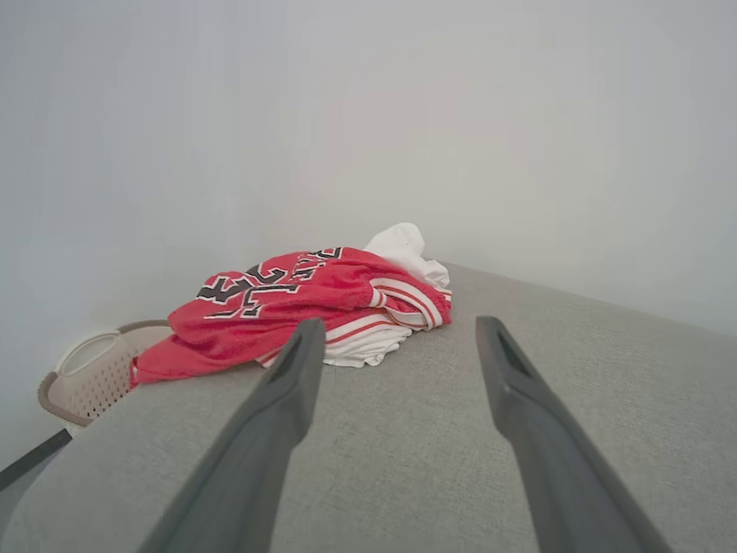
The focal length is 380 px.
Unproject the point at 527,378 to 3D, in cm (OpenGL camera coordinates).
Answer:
(3.3, -2.1, -7.6)

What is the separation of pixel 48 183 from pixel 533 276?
2.506 ft

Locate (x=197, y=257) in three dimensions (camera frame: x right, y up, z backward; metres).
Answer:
(-0.363, 0.041, -0.837)

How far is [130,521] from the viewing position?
0.783 ft

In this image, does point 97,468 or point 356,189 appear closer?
point 97,468

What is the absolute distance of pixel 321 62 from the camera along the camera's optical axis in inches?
25.34

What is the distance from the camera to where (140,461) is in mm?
275

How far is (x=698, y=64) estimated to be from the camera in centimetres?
43.0

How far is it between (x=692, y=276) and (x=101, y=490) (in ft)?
2.46

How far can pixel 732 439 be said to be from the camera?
0.838 ft

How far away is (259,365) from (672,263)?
24.09 inches

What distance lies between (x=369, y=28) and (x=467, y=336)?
0.51m

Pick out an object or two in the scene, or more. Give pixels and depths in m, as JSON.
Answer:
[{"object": "garment", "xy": [300, 300], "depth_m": 0.315}]

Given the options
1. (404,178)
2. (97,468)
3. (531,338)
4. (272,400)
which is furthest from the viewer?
(404,178)

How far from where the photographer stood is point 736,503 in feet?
0.71

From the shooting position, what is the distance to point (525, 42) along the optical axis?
0.50 m

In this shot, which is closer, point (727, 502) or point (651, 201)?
point (727, 502)

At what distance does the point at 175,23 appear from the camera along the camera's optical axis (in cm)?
65.5
